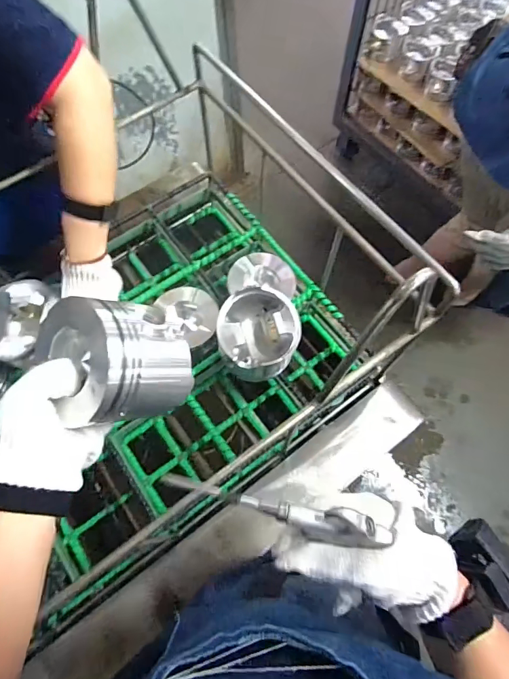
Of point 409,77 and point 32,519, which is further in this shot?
point 409,77

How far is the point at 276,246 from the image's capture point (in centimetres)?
69.4

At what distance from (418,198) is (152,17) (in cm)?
105.0

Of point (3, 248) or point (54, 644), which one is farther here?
point (3, 248)

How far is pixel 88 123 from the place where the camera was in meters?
0.47

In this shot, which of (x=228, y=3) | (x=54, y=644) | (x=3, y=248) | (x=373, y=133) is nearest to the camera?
(x=54, y=644)

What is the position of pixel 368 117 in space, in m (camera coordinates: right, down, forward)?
(0.427, -0.830, 1.544)

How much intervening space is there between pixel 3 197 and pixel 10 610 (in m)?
0.58

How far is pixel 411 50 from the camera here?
4.362 ft

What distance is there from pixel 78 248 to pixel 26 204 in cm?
22.8

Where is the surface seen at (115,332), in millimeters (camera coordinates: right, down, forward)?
(-112, -6, 335)

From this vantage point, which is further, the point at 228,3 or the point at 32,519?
the point at 228,3

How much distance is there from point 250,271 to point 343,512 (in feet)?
1.45

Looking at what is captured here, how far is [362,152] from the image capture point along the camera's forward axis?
1642 mm

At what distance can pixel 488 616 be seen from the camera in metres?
0.31

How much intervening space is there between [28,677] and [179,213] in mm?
748

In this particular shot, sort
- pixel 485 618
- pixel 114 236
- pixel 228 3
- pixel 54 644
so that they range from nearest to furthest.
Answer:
pixel 485 618, pixel 54 644, pixel 114 236, pixel 228 3

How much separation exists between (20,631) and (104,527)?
330 mm

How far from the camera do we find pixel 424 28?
1.34 m

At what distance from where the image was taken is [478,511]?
4.262ft

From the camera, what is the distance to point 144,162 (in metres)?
1.38

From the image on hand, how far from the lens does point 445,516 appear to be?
124.1 centimetres

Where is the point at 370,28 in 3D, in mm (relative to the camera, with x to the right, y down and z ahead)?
(383, -1030, 1367)
